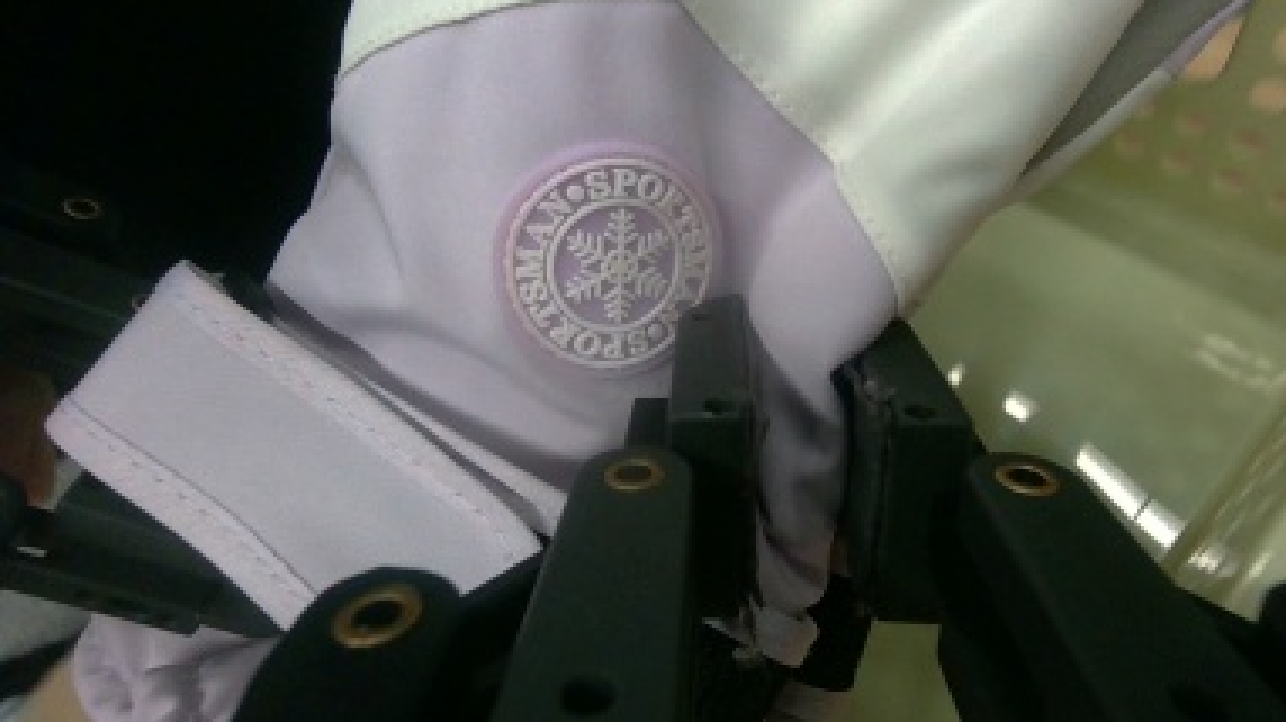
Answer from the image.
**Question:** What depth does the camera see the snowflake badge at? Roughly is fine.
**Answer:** 9 cm

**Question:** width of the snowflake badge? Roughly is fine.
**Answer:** 2 cm

